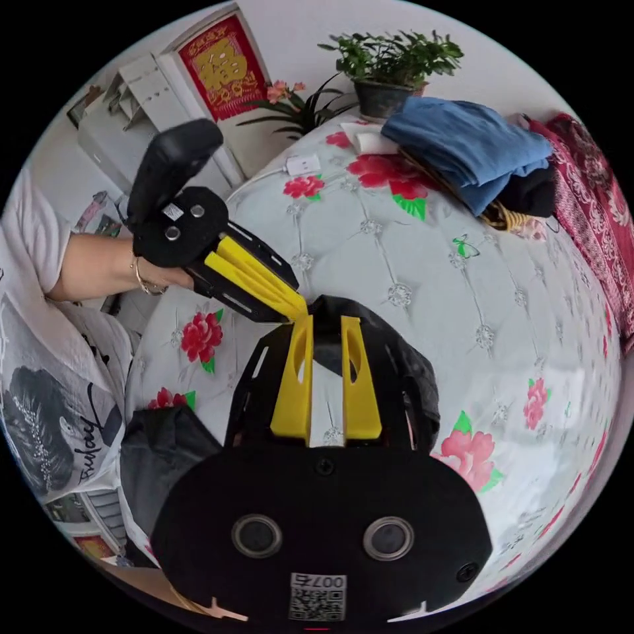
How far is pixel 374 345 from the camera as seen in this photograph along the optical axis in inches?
3.57

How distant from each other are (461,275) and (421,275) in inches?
2.42

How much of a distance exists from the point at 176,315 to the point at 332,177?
35.2 cm

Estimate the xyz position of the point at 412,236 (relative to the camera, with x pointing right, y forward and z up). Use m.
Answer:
(0.129, 0.215, 0.119)

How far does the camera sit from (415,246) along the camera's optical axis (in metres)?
0.21

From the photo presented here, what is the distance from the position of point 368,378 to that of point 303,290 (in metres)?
0.16

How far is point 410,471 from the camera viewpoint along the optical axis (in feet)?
0.13

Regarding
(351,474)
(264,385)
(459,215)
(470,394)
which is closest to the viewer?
(351,474)

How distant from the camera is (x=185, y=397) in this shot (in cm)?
20.5

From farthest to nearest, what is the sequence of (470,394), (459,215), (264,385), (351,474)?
1. (459,215)
2. (470,394)
3. (264,385)
4. (351,474)

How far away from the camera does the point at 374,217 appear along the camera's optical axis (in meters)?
0.23

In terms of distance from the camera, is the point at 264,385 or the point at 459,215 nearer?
the point at 264,385

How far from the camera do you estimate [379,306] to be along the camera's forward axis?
0.20m

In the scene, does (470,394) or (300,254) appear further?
(300,254)

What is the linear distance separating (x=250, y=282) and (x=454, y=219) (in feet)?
1.01

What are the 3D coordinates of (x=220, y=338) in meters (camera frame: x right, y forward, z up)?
(-0.126, 0.218, -0.018)

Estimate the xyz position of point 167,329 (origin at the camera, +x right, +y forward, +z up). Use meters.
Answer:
(-0.237, 0.232, -0.009)

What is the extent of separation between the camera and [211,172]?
1.18 m

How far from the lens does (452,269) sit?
19.6cm

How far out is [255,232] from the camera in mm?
254

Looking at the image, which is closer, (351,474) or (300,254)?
(351,474)

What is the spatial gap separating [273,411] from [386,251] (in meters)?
0.22

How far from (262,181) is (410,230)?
0.933ft
